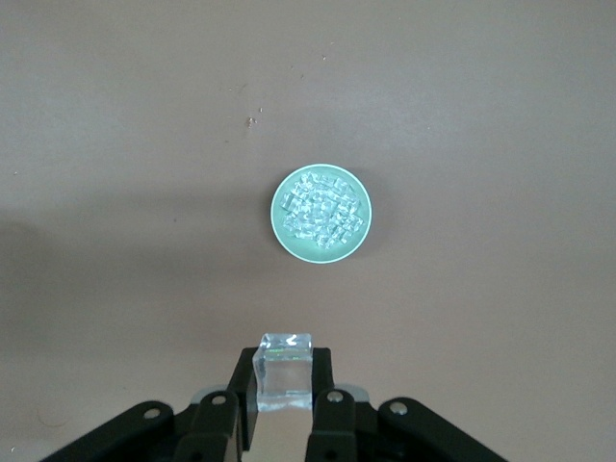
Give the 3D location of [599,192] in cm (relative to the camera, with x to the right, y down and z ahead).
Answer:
(41.3, -5.7, 52.7)

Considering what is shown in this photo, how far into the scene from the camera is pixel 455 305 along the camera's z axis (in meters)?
0.570

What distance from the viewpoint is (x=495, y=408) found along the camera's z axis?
60.9 cm

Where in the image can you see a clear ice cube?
[285, 370]

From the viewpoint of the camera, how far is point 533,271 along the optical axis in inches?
21.86

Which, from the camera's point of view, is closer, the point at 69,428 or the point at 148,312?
the point at 148,312

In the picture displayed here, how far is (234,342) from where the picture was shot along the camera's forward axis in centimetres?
59.4

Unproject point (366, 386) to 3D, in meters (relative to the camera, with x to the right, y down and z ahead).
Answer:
(0.091, 0.251, 0.606)

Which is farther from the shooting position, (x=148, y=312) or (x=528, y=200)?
(x=148, y=312)

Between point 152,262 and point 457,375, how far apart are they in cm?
51.5

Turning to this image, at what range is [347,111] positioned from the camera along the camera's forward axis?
0.514 meters

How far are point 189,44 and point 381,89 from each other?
0.880 ft

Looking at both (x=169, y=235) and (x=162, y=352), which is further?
(x=162, y=352)

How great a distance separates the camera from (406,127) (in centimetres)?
51.6

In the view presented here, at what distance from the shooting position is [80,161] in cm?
53.9

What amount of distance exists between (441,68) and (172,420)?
52.3 centimetres

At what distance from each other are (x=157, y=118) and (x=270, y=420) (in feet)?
1.668

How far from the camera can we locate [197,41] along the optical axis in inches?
19.66
